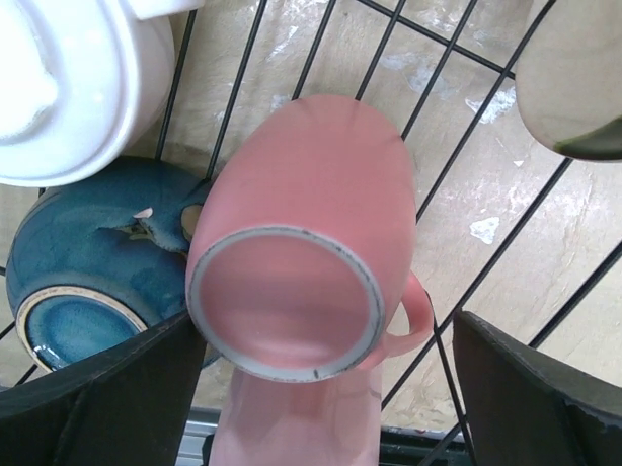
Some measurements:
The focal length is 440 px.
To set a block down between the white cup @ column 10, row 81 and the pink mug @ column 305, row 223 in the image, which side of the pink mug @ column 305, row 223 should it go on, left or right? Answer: Left
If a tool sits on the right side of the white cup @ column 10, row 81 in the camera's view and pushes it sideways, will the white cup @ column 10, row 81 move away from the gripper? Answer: Yes
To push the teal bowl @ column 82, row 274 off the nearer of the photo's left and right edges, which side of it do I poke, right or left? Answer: Right
